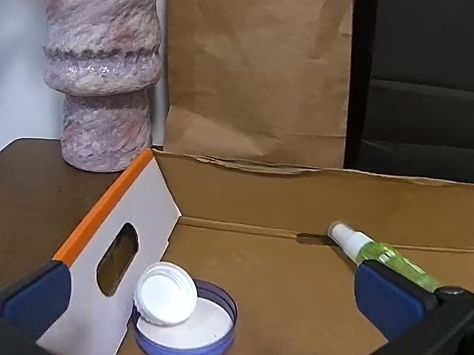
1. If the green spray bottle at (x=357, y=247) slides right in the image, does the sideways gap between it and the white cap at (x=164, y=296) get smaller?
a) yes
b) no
b) no
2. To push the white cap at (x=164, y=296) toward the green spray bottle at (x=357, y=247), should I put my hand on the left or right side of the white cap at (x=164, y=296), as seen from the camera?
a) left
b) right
a) left
